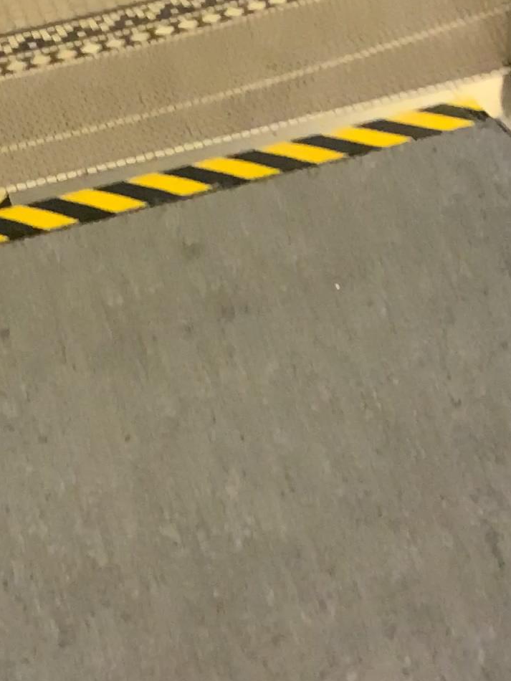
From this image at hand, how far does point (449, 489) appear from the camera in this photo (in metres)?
1.70

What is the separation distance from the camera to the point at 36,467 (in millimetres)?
1745

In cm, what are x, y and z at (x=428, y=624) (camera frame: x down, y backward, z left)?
(37, -153, -22)

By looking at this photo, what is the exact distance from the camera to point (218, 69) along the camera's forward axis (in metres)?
2.64

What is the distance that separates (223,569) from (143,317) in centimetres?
56

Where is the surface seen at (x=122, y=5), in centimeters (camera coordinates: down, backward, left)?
(-87, -290, 34)

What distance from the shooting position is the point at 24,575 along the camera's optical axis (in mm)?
1594

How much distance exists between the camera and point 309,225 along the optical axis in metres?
2.18

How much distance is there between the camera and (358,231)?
7.08 ft

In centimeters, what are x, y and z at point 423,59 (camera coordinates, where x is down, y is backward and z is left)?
(-65, -265, -38)

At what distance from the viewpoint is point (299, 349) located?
6.33 ft

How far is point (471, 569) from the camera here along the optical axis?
159 cm

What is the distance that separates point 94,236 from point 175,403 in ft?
1.58

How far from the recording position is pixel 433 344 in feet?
6.32
